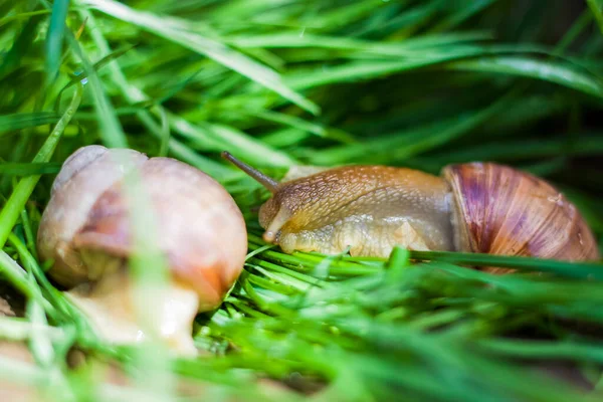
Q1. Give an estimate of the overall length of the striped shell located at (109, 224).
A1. 4.0cm, roughly.

